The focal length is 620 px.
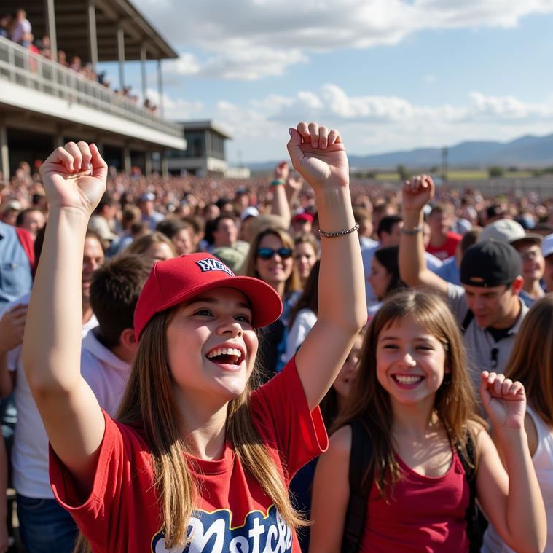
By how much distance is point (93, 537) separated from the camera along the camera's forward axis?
1542 millimetres

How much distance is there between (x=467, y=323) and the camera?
3832 millimetres

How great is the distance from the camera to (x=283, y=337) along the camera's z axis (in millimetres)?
4095

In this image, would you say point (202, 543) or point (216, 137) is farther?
point (216, 137)

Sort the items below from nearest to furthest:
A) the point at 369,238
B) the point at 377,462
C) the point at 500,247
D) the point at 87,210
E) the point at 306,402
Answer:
the point at 87,210
the point at 306,402
the point at 377,462
the point at 500,247
the point at 369,238

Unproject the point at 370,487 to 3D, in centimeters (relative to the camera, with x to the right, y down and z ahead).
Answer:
(34, 76, 228)

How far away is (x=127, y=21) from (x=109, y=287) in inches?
1457

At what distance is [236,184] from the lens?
32793 mm

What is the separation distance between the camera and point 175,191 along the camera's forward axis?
23391mm

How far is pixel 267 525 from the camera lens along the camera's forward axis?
1702 mm

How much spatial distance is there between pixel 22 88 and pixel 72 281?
21521 millimetres

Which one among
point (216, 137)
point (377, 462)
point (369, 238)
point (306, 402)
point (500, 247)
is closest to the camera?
point (306, 402)

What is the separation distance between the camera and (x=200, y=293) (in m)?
1.71

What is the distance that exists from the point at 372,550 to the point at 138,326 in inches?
48.9

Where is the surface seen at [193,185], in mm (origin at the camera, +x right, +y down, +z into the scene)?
(-3857, -4230, 28590)

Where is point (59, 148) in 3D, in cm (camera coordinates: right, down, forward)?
(-54, -32, 151)

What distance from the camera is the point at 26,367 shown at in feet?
4.42

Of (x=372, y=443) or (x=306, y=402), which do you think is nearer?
(x=306, y=402)

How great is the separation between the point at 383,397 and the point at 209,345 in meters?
1.08

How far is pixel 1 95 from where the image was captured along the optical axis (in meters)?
18.9

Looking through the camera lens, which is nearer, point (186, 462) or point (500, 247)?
point (186, 462)

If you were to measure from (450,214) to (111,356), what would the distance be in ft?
18.0

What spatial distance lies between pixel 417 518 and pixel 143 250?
233 centimetres
